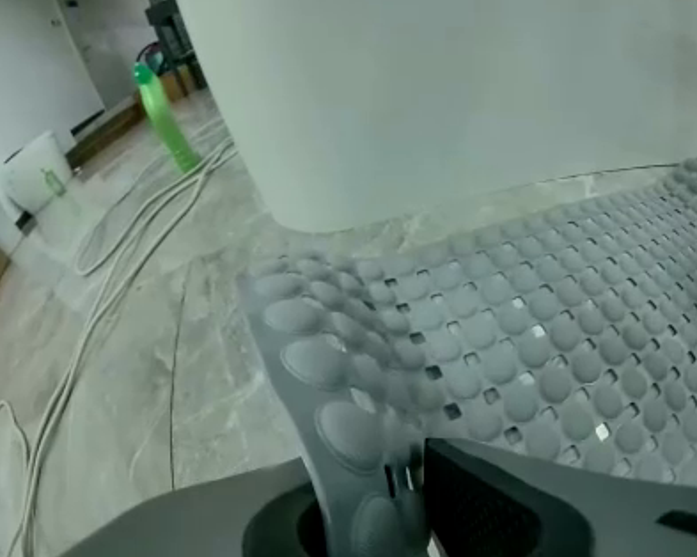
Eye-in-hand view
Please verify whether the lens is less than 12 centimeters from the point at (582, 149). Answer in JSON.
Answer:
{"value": false}
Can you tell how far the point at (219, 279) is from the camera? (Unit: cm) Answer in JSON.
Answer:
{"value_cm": 27.3}
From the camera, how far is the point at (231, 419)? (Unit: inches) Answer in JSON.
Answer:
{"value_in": 6.8}
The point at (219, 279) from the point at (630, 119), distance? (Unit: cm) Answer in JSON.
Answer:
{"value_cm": 52.7}
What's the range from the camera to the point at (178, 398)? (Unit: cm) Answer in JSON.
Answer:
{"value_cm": 19.6}
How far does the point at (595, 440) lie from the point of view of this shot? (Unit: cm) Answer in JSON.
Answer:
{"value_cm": 9.6}
